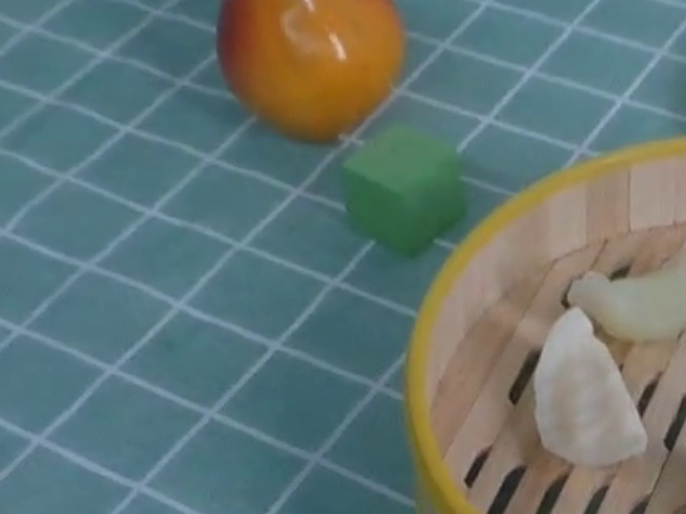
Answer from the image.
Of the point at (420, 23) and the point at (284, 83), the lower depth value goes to the point at (284, 83).
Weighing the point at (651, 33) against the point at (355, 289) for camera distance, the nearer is the point at (355, 289).
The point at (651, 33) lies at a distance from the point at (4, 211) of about 12.1 inches.
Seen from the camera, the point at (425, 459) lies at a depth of 17.3 inches.
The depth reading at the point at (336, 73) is 24.1 inches.
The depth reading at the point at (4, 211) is 25.8 inches.
